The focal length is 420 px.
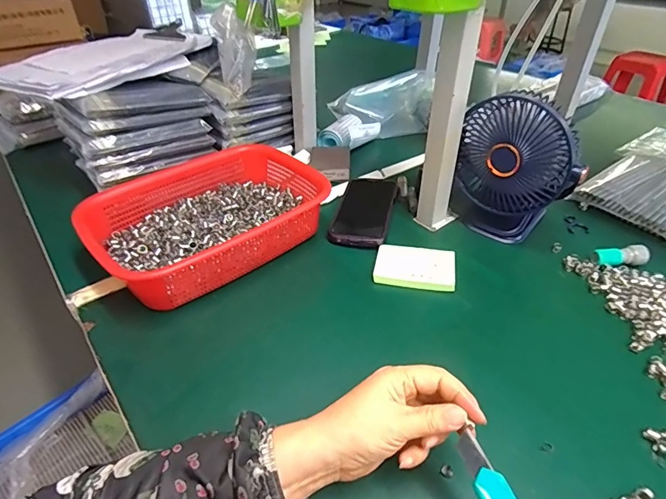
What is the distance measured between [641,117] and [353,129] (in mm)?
693

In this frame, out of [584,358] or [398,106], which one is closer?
[584,358]

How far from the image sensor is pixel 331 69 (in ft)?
5.269

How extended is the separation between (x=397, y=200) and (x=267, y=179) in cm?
20.7

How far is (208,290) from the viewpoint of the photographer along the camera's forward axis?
492 mm

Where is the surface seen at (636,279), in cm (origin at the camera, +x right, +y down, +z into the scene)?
(36.8, 3.6, 51.1)

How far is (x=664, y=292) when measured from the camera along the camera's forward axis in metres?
0.493

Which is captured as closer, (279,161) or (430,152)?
(430,152)

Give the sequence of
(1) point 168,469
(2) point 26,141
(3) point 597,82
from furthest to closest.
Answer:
(3) point 597,82 > (2) point 26,141 > (1) point 168,469

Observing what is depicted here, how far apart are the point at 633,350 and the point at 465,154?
292mm

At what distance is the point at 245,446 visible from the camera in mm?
280

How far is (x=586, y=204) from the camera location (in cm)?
64.4

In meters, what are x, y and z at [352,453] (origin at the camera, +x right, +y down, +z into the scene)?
(0.013, 0.136, 0.281)

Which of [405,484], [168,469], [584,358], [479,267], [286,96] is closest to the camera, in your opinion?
[168,469]

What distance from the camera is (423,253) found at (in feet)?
1.776

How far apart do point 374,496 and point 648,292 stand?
0.401 meters

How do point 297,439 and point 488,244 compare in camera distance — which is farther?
point 488,244

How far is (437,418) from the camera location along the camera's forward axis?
29.1 cm

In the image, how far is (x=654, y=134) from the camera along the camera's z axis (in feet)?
2.658

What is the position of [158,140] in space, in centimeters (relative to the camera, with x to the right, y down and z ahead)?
(-26.7, -16.8, 64.6)

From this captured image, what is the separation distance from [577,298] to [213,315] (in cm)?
42.1

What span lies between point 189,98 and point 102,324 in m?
0.392

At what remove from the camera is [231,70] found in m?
0.679
